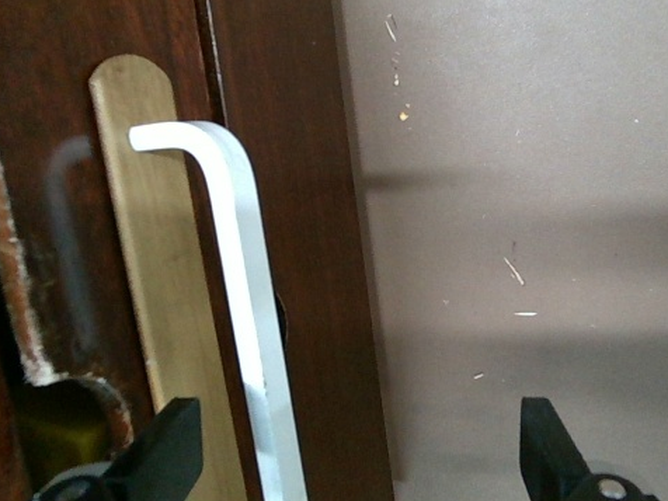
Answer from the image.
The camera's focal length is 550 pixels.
In which direction and by how much should the end effector translate sideways to align with the pale brass-coloured plate at column 153, row 284, in inches? Use signs: + is left.

+2.4

Check the wrist cam and decide if the hand goes up or down to aim at the pale brass-coloured plate at column 153, row 284.

up

Tell me how far into the scene the pale brass-coloured plate at column 153, row 284 sits, measured from the camera. Measure in inches.

6.2

